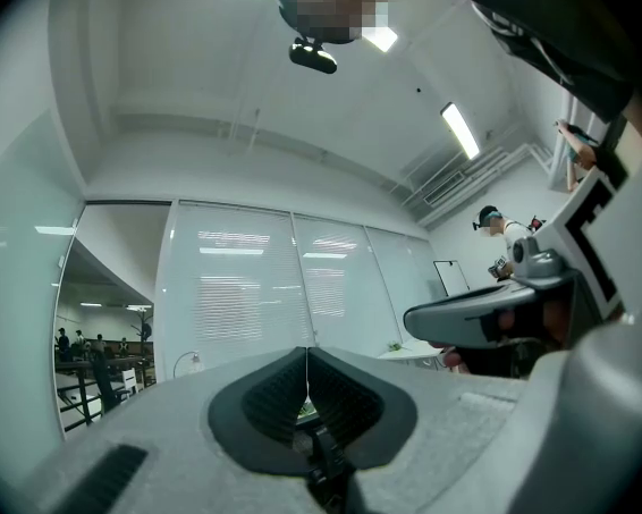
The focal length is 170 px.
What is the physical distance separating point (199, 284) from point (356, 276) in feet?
4.691

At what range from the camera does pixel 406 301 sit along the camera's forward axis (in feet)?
6.650

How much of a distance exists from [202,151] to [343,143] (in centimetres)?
175.9

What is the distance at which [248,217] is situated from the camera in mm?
1449

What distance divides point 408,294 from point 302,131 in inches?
97.37

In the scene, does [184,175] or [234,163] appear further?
[234,163]

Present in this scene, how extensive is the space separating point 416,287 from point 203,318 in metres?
2.532

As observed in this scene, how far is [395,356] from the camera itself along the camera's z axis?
1.278 m

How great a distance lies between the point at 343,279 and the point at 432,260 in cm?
233.7

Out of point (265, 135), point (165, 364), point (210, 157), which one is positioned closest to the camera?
point (165, 364)

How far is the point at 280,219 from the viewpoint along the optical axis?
161.6cm

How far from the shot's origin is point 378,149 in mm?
2257

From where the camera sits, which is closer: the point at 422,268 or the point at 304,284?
the point at 304,284

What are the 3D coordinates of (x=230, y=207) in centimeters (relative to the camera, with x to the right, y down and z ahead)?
(-80.5, -46.0, 139.7)

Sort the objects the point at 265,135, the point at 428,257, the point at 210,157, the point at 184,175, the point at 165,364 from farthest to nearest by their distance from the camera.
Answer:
the point at 428,257 → the point at 265,135 → the point at 210,157 → the point at 184,175 → the point at 165,364

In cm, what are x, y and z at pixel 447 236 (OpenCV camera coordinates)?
(257.6, -43.5, 309.5)

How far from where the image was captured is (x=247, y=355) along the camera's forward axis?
0.969 m

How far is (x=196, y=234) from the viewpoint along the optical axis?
1147 mm

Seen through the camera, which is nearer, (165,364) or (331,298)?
(165,364)

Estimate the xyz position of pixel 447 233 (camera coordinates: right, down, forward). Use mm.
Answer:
(2577, -504, 3093)

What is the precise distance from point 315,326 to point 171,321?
1041 mm

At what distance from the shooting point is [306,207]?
1874 millimetres

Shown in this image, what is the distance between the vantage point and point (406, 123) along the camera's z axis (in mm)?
1899
